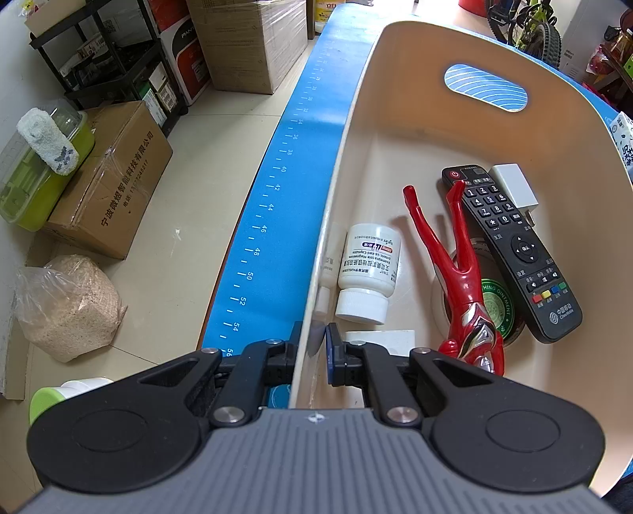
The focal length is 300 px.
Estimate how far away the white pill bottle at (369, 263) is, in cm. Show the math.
Real span ≈ 6.4 cm
Edge pixels: (361, 322), (375, 224)
Span in the image = √((375 − 361)² + (322 − 224)²) = 99 px
Distance from the camera = focal length × real span / span in the image = 300 × 6.4 / 99 = 19.4 cm
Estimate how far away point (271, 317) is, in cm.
21.0
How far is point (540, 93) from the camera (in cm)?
17.2
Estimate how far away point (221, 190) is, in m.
0.78
